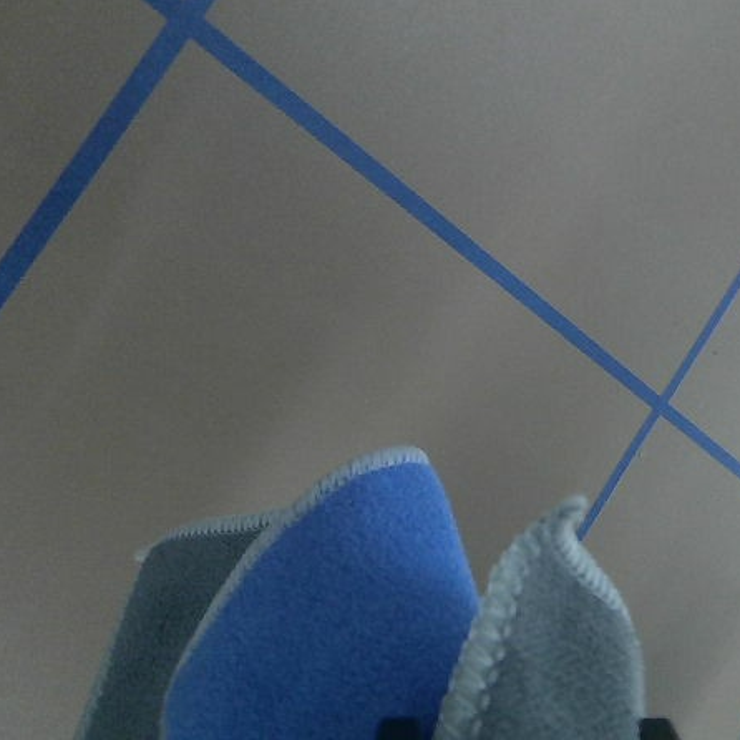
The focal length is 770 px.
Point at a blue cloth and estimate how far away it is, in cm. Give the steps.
Position in the image: (332, 632)
Opposite edges: (218, 593), (475, 593)
Size in the image = 475 - 218 = 257 px
Real size ~ 5.7 cm
Distance from the camera = focal length * real size / size in the image = 770 * 5.7 / 257 = 17.1 cm
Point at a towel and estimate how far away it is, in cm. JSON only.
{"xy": [550, 666], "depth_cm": 14.2}
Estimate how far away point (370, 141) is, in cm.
37.6
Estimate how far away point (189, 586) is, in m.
0.19
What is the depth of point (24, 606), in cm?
35.1
